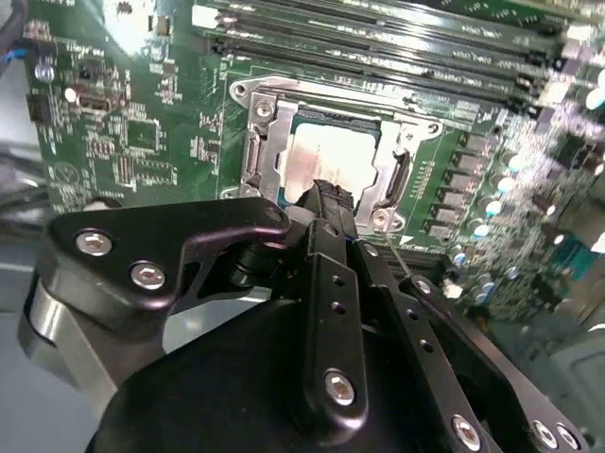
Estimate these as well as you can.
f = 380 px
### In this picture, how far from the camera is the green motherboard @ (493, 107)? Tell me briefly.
About 17.5 centimetres.

